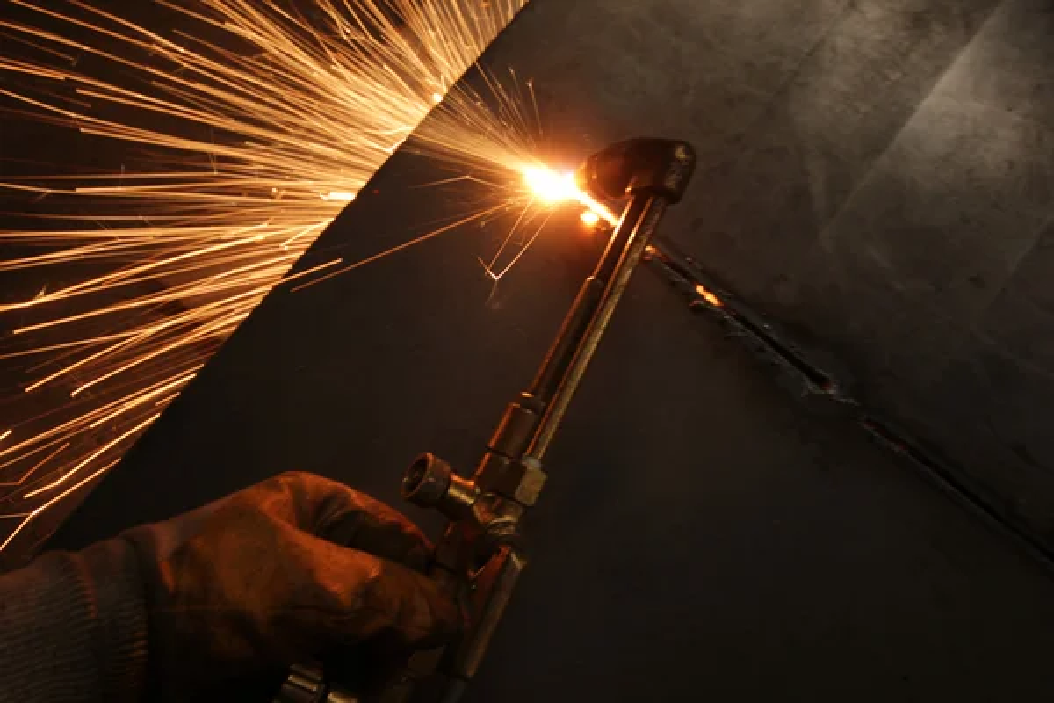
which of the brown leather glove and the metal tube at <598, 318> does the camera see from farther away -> the metal tube
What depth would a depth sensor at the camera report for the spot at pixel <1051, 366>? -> 41.1 cm
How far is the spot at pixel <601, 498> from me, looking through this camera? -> 42.8 cm
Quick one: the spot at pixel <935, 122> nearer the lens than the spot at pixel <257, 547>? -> no
